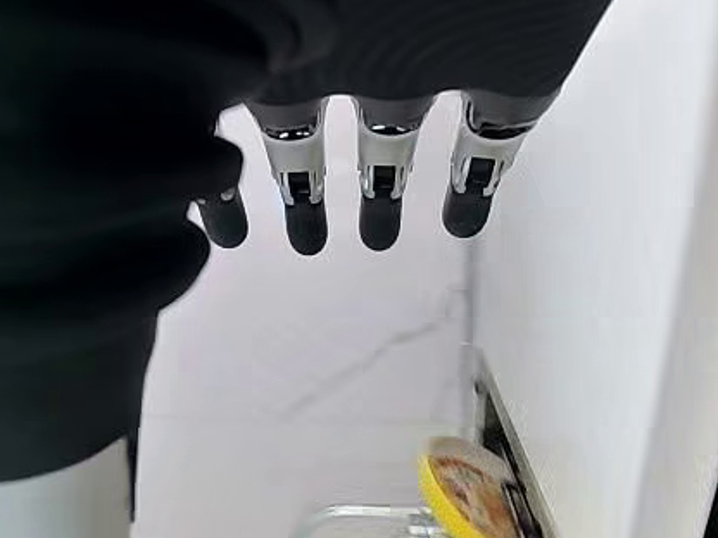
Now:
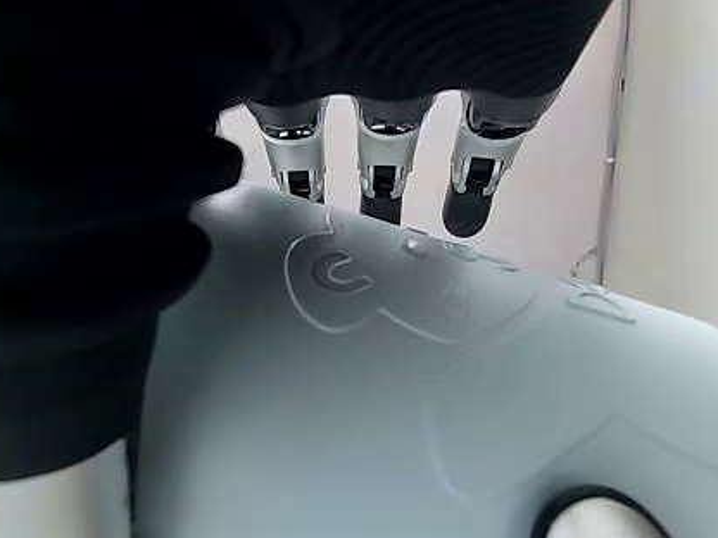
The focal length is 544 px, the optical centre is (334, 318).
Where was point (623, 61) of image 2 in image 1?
hidden
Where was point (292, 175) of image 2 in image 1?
on the gripper
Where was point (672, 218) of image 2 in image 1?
[524, 256]
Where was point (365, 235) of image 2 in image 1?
moved
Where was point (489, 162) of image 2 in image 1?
on the gripper
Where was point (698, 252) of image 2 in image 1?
[542, 287]
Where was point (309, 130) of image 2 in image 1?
on the gripper
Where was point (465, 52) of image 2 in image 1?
on the gripper
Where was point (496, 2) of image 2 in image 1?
on the gripper
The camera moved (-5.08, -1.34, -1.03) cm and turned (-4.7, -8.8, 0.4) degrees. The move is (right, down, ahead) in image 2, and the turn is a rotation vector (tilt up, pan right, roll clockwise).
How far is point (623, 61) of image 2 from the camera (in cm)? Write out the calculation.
Same point in image 1: hidden, so can't triangulate
Estimated depth ~ 67.4 cm
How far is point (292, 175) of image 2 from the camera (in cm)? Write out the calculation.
Same point in image 1: it moves with the camera, so can't triangulate
Estimated depth ~ 16.1 cm
